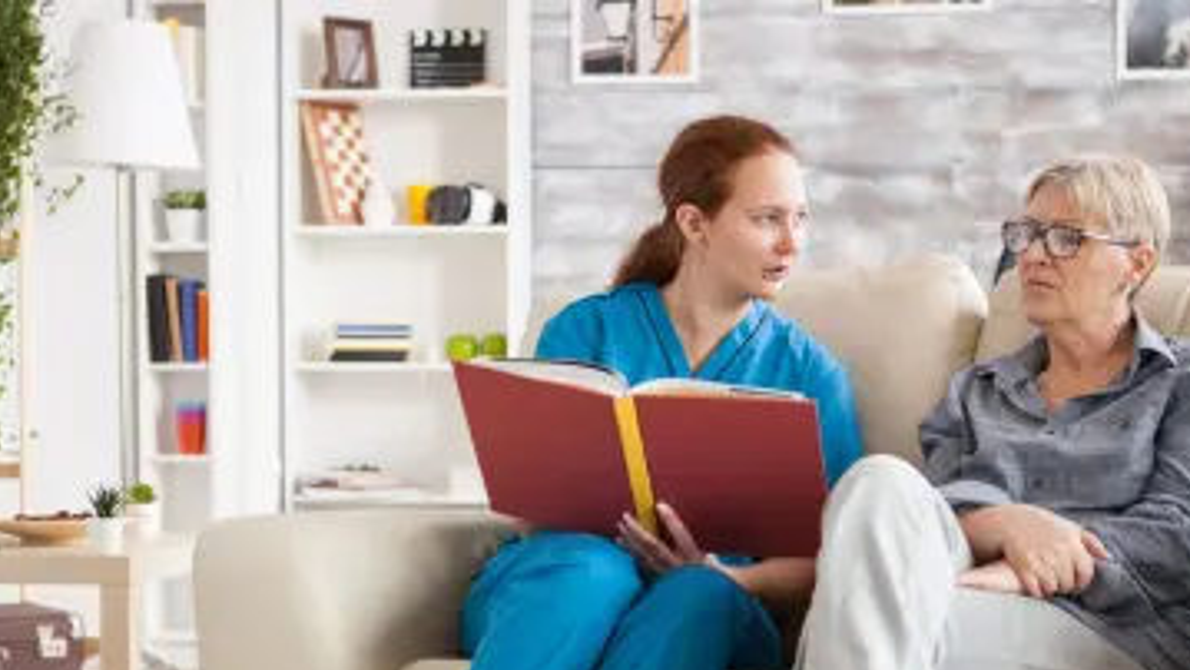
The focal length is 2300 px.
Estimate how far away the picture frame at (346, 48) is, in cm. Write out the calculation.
Edge pixels: (349, 18), (349, 88)
Actual span ≈ 20.1 cm
Apparent span = 88 - 18 = 70 px
Distance from the camera = focal length · actual span / apparent span = 2300 · 20.1 / 70 = 660.4 cm
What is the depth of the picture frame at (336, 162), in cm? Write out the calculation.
Edge pixels: (327, 100), (350, 225)
Actual span ≈ 36.1 cm
Apparent span = √((350 - 327)² + (225 - 100)²) = 127 px
Distance from the camera = focal length · actual span / apparent span = 2300 · 36.1 / 127 = 653.8 cm
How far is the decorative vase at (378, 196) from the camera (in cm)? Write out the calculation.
Edge pixels: (378, 172), (378, 228)
Actual span ≈ 15.9 cm
Apparent span = 228 - 172 = 56 px
Distance from the camera = focal length · actual span / apparent span = 2300 · 15.9 / 56 = 653.0 cm
